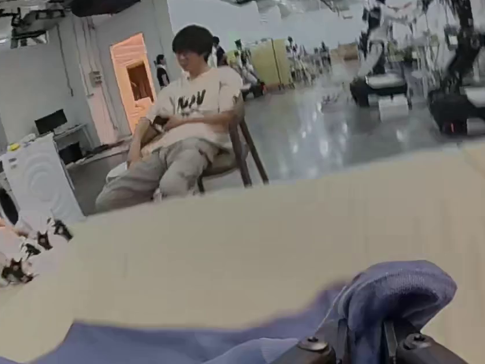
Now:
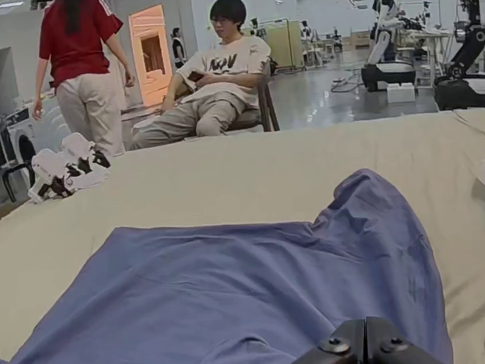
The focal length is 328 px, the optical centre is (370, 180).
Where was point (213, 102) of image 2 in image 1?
[179, 151]
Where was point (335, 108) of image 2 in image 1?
[326, 129]
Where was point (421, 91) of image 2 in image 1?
[415, 103]
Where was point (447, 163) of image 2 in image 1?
[464, 245]
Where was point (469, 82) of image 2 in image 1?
[467, 95]
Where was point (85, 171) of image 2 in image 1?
[44, 248]
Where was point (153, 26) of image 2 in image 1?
[136, 55]
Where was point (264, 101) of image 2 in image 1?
[240, 139]
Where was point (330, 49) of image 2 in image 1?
[318, 64]
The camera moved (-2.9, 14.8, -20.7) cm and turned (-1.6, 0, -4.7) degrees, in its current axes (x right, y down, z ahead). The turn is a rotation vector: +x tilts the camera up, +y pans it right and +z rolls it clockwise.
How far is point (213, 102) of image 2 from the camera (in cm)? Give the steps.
Match in image 1: (179, 151)
Lens distortion: too large to triangulate
Depth by eye: about 144.2 cm
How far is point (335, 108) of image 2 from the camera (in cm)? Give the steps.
Match in image 1: (326, 129)
Lens distortion: small
Corrected for the turn = (326, 129) rotated by (1.6, 0, 4.7) degrees = (331, 116)
Disparity in y = 116 - 108 = 8 px, too small to triangulate
Depth by eye: about 372.2 cm
